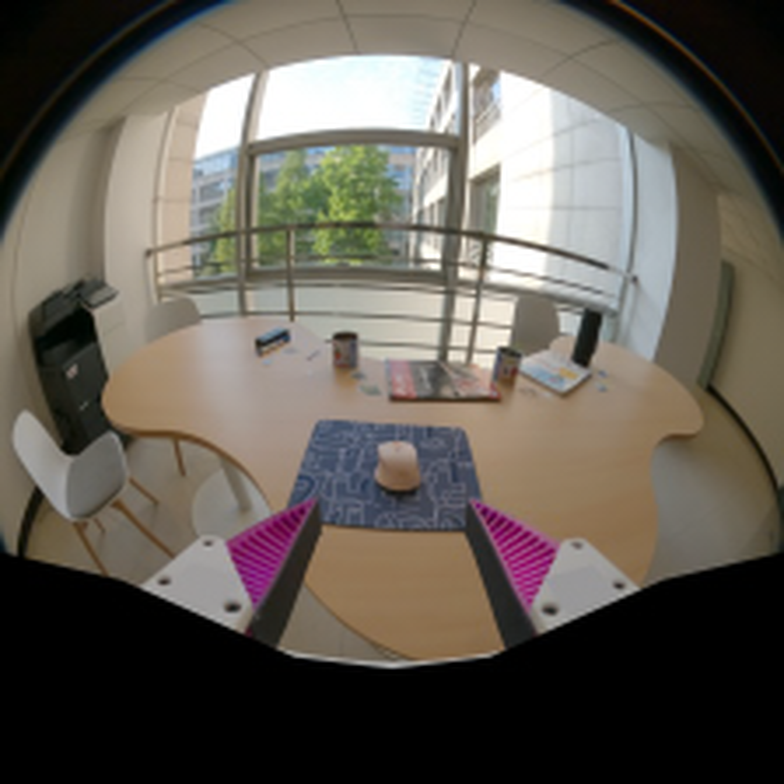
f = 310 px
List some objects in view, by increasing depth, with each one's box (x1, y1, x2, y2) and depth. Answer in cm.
beige computer mouse: [374, 441, 420, 490]; 46.5 cm
blue patterned mouse pad: [287, 420, 480, 532]; 53.6 cm
magazine: [385, 360, 500, 402]; 78.0 cm
mug: [494, 346, 522, 382]; 78.2 cm
mug: [332, 332, 360, 368]; 79.1 cm
magazine: [518, 350, 592, 396]; 87.2 cm
white chair: [147, 298, 200, 476]; 132.5 cm
white chair: [511, 294, 560, 354]; 165.2 cm

